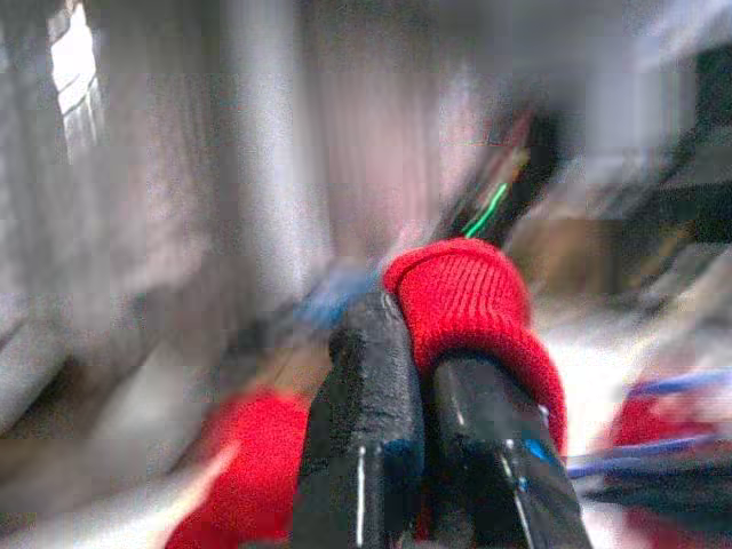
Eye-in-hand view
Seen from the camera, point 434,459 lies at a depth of 63 mm.
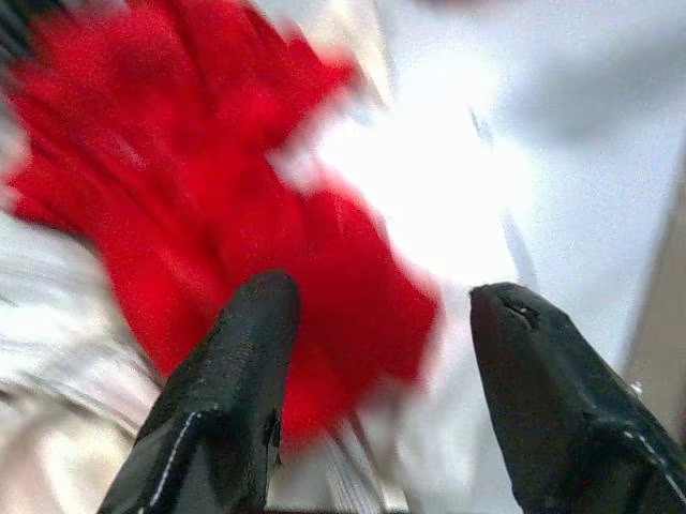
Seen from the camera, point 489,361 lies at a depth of 92 mm.
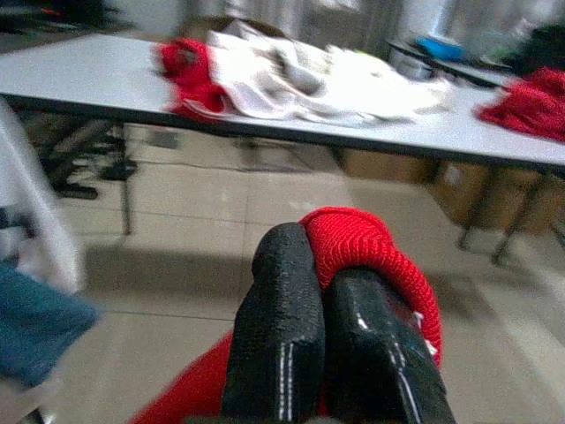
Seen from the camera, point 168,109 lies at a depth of 527 mm.
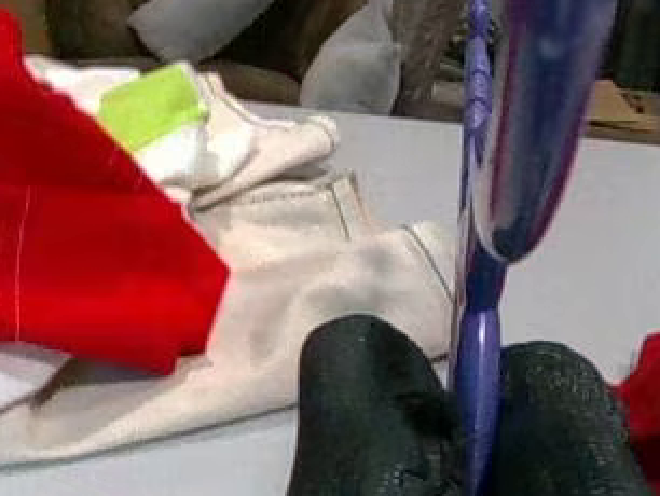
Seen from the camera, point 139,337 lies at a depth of 342 mm.
